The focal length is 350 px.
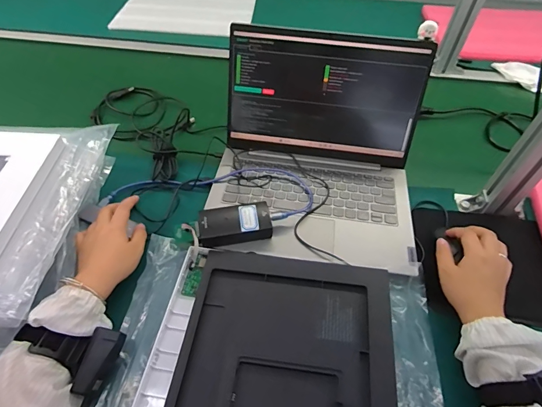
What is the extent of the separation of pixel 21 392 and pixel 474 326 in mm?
492

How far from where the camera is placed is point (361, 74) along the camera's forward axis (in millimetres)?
570

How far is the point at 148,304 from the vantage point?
46.7 centimetres

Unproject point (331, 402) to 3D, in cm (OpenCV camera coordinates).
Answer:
(6.5, 21.3, 37.7)

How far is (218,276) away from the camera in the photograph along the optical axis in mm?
478

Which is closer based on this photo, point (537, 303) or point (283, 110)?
point (537, 303)

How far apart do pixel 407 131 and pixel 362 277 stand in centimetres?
28.5

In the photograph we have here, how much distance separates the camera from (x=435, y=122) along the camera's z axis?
79.1 cm

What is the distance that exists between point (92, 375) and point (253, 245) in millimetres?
247

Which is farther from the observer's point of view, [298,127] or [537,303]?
[298,127]

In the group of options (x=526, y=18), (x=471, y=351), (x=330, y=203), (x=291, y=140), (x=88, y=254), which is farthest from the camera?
(x=526, y=18)

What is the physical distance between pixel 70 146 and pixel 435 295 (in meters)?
0.58

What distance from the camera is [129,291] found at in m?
0.47

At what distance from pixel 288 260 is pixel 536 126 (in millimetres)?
377

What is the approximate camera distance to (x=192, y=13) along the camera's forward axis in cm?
107.6

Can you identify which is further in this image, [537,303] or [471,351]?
[537,303]

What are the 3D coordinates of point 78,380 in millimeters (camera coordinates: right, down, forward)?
(-209, 192, 381)

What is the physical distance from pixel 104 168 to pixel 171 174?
119 millimetres

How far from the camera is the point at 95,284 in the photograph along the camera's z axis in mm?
435

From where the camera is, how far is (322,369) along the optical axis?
1.310 ft

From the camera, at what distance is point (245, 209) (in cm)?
51.8

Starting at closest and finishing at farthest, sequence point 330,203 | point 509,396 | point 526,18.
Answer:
point 509,396 → point 330,203 → point 526,18

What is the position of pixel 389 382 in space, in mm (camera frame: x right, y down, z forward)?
(131, 198, 388)
